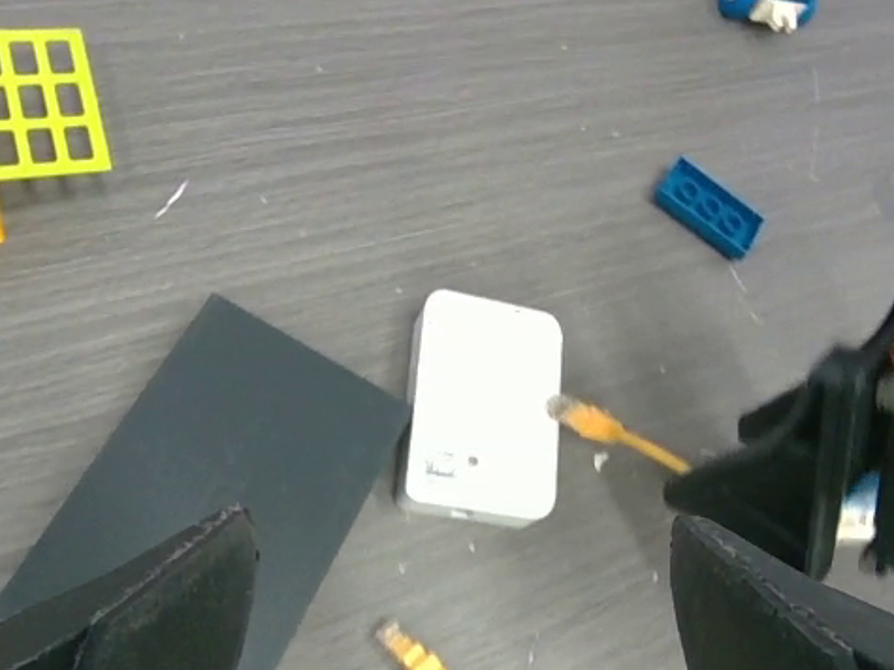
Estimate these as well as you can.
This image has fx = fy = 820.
How big is the white box at (x=477, y=473) along its longest side?
A: 434 mm
B: 213 mm
C: 104 mm
-> C
How wide do my fingers need to spread to hold the white box at (x=477, y=473)?
A: 66 mm
B: 18 mm
C: 127 mm
D: 35 mm
-> A
How far back from the lens is the white box at (x=477, y=473)?
A: 714 mm
B: 182 mm
C: 361 mm
-> C
